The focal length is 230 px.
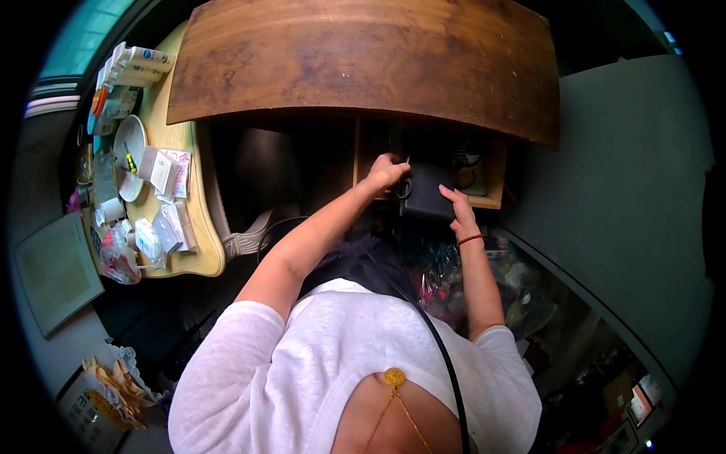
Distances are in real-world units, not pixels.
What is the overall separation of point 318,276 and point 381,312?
6.37 inches

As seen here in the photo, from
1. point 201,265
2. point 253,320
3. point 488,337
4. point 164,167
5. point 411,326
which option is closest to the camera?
point 253,320

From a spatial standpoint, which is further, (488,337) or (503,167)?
(503,167)

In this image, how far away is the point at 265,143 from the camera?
1.189m

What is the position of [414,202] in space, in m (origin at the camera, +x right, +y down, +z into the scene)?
(0.101, -0.045, 0.463)

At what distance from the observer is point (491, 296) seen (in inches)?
14.99

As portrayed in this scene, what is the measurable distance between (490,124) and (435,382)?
397mm

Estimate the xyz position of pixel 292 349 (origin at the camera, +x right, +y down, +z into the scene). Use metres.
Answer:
(-0.069, 0.119, 0.191)

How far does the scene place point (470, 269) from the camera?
0.414 metres

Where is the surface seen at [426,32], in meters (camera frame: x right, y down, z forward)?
(0.109, -0.343, 0.300)

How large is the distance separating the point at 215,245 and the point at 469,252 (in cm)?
64.7

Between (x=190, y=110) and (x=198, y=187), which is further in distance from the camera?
(x=198, y=187)

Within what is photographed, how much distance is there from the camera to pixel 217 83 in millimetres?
341

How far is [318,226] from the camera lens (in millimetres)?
346

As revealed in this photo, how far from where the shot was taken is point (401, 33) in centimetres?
30.4

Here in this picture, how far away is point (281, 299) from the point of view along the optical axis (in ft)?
0.848

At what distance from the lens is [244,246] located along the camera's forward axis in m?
0.707

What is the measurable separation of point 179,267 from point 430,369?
0.808 meters

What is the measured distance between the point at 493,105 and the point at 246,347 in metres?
0.497

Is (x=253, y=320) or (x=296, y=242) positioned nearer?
(x=253, y=320)

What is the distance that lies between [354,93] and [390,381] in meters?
0.403

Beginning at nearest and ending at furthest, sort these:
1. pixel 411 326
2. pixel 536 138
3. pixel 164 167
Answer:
pixel 411 326 → pixel 536 138 → pixel 164 167

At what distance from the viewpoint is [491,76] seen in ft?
1.032
